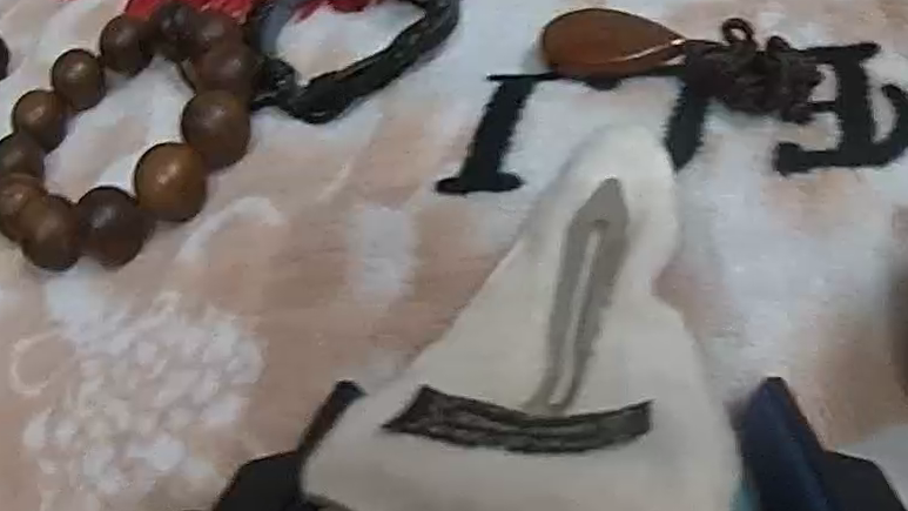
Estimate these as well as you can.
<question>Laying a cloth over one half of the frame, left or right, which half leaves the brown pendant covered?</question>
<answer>Right.</answer>
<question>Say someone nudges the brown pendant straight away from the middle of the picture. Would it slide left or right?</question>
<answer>Right.</answer>
